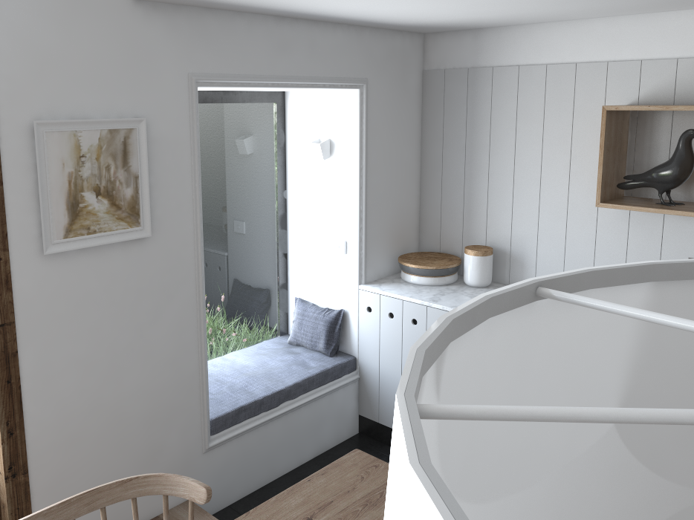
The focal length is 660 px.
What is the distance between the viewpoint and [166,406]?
112 inches

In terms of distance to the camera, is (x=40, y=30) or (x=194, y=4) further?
(x=194, y=4)

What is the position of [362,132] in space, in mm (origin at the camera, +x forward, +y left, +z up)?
(3514, -81, 688)

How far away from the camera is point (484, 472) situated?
1.16 feet

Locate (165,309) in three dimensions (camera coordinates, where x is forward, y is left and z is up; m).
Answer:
(2.75, 0.76, -0.21)

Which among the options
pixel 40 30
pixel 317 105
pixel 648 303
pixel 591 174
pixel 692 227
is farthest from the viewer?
pixel 317 105

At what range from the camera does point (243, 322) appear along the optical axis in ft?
12.8

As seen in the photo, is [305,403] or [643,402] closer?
[643,402]

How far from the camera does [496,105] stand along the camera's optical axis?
355 centimetres

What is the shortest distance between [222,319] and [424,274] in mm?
1173

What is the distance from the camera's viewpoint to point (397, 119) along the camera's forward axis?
12.2ft

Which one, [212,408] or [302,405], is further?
[302,405]

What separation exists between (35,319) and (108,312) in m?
0.28

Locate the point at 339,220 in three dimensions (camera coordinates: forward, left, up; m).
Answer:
(3.71, 0.05, 0.23)

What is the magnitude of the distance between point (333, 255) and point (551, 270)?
119 centimetres

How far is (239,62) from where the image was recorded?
2.82 meters

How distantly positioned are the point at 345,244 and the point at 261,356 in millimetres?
797

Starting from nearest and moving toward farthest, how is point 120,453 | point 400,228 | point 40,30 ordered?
1. point 40,30
2. point 120,453
3. point 400,228

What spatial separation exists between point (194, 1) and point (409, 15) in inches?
40.3

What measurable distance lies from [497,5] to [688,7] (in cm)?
84

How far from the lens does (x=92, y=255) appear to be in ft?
8.06

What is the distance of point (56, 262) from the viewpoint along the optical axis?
2357 mm

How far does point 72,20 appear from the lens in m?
2.24
